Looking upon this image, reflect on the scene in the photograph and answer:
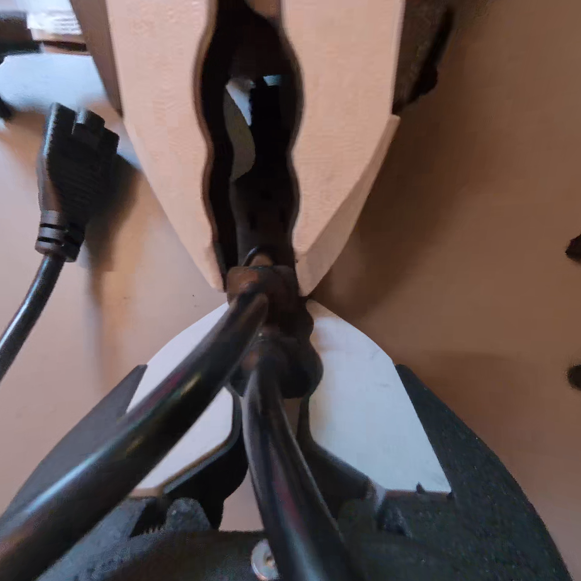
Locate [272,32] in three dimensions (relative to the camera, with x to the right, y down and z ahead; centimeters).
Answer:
(-0.7, -8.5, 12.4)

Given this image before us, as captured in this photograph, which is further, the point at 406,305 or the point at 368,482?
the point at 406,305

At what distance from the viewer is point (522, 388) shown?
0.173 metres

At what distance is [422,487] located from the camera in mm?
61

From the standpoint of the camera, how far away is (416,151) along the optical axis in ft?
0.597

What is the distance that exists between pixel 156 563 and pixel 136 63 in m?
0.108

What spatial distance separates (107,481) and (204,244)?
0.070 m

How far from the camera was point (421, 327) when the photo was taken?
0.571 ft

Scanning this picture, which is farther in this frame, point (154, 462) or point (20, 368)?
point (20, 368)

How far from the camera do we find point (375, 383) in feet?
0.285

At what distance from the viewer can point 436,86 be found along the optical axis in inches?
7.28

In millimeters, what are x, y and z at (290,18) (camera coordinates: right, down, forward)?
(0, -60, 84)

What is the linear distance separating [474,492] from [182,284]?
0.149 m

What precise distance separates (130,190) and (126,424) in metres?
0.151

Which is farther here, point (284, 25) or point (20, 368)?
point (20, 368)

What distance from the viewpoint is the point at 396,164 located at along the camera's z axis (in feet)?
0.594

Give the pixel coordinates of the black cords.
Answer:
(177, 398)

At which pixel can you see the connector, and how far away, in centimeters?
(259, 199), 15.3 centimeters

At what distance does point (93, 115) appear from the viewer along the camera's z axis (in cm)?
15.2
